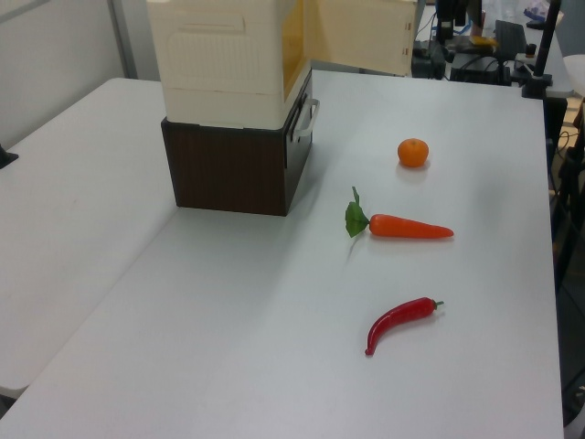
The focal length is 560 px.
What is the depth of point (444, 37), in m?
1.117
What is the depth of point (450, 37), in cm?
111.1
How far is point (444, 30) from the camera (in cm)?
110.2
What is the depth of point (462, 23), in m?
1.175
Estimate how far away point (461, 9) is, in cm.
116.2
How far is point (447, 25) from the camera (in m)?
1.097
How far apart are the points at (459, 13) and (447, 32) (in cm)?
10.0
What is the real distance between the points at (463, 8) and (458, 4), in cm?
8.4
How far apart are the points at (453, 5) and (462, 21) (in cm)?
10.2
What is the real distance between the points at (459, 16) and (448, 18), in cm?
12.1
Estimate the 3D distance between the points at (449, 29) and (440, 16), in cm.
3.6
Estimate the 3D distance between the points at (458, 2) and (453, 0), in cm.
1.4
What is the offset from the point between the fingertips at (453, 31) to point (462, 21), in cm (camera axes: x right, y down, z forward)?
2.4, -2.9, 2.4
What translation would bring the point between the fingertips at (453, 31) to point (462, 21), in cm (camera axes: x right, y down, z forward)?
2.6, -2.9, 2.3
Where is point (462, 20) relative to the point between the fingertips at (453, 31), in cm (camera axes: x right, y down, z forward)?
2.4, -3.1, 2.3
